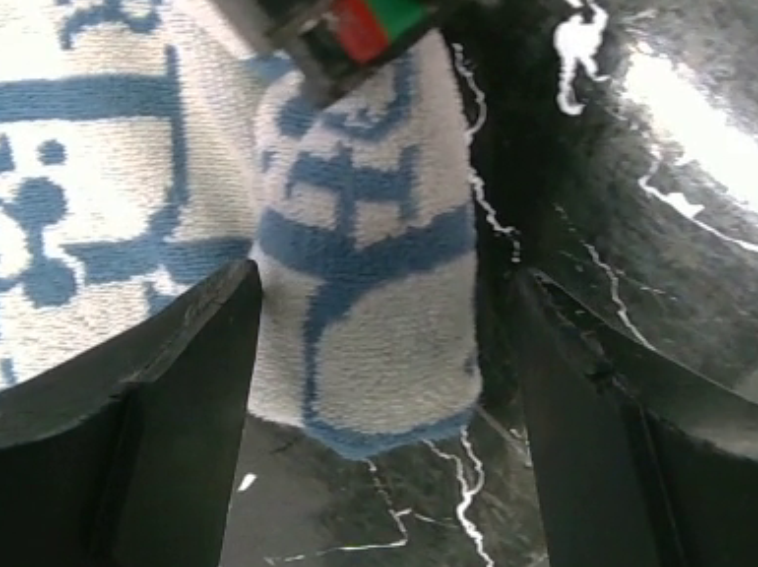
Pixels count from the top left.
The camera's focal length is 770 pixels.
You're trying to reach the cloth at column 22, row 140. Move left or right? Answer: Left
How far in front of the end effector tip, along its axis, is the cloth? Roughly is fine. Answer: 44 millimeters
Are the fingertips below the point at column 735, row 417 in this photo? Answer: No
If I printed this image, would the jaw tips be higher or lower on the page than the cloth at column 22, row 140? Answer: Lower
